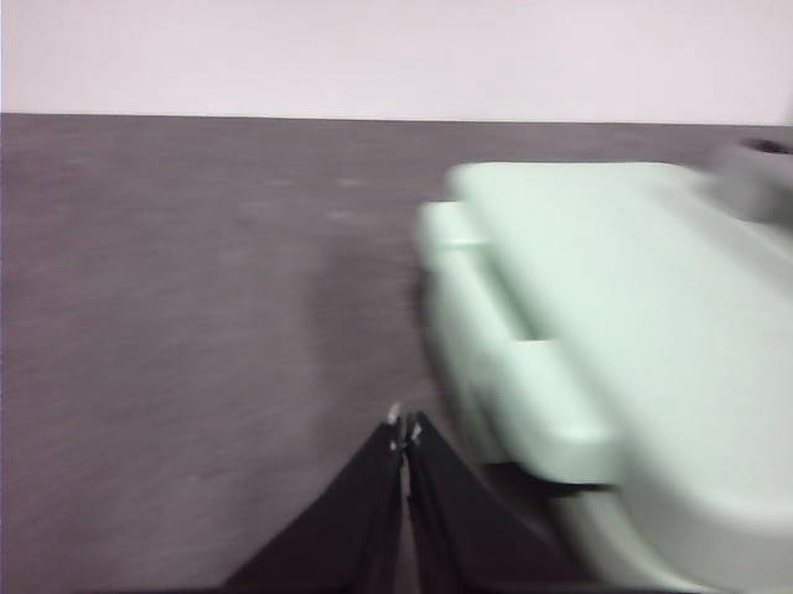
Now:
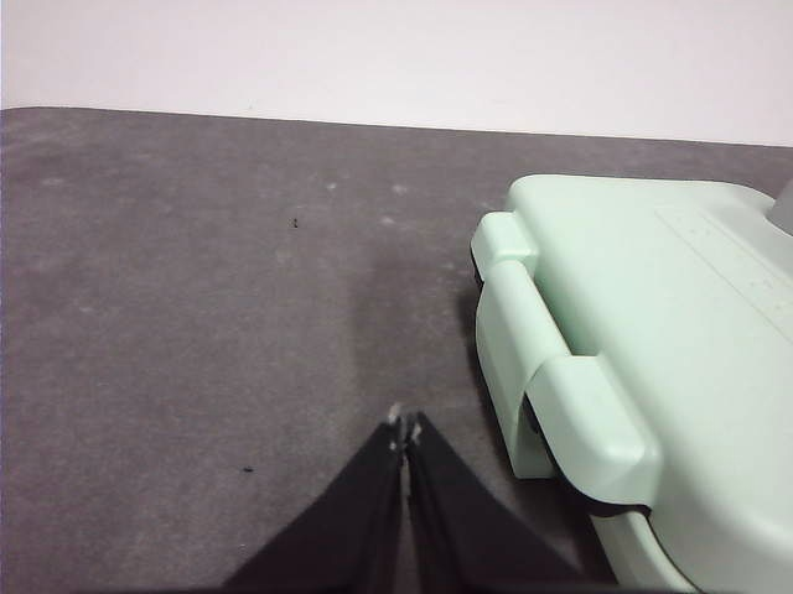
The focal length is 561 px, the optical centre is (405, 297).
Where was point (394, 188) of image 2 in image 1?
[341, 182]
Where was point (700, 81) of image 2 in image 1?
[634, 64]
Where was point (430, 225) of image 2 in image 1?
[381, 218]
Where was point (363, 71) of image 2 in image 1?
[304, 64]
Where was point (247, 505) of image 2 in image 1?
[211, 513]
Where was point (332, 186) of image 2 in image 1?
[278, 182]
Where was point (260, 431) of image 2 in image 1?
[220, 436]
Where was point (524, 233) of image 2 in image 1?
[473, 222]
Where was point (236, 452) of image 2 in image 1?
[195, 460]
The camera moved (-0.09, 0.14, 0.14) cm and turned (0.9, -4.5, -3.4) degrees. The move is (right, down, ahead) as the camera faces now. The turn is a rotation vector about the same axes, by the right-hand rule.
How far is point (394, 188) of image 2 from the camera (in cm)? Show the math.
In image 1: (341, 182)
Lens distortion: small
With the camera's turn undone = (341, 182) rotated by (-0.9, 4.5, 3.4) degrees = (392, 189)
Parallax in x = 392 - 394 = -2 px, too small to triangulate
Depth: about 52.8 cm
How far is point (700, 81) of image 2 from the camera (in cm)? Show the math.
In image 1: (634, 64)
Lens distortion: small
With the camera's turn undone = (634, 64) rotated by (-0.9, 4.5, 3.4) degrees = (699, 82)
Parallax in x = 699 - 700 = -1 px, too small to triangulate
Depth: about 70.9 cm
